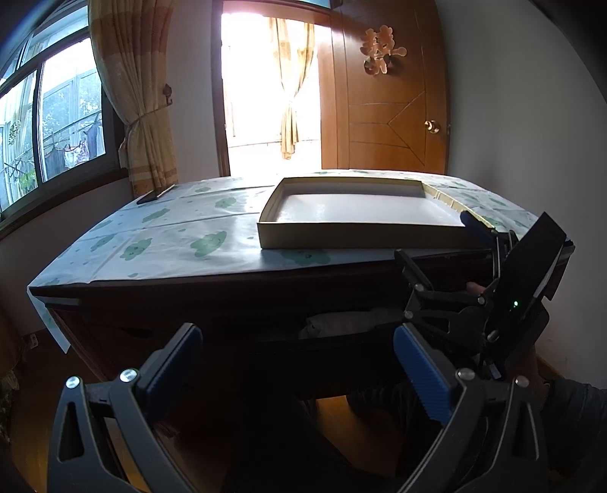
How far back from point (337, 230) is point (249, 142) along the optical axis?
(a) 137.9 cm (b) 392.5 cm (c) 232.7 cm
c
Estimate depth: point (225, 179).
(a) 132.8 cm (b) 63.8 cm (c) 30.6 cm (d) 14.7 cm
b
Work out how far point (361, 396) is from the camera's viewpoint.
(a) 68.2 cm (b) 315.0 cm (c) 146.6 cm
a
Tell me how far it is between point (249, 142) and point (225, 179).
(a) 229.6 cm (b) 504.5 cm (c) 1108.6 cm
a
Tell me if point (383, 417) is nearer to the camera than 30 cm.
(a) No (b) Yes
a
